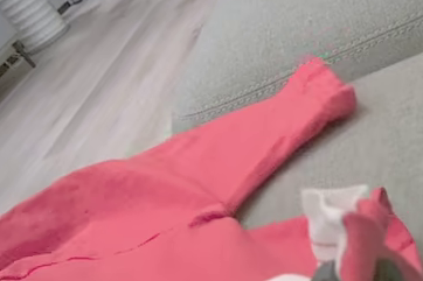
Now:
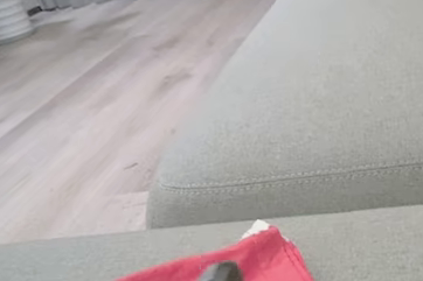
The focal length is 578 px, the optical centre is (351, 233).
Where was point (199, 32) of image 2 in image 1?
out of view
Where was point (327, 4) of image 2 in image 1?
out of view
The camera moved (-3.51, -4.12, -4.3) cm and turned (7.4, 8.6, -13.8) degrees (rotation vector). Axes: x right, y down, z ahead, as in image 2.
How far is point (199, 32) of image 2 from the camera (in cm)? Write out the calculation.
Match in image 1: out of view, so can't triangulate
Estimated depth ≈ 253.4 cm
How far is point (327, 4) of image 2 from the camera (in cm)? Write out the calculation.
Match in image 1: out of view, so can't triangulate
Estimated depth ≈ 96.7 cm
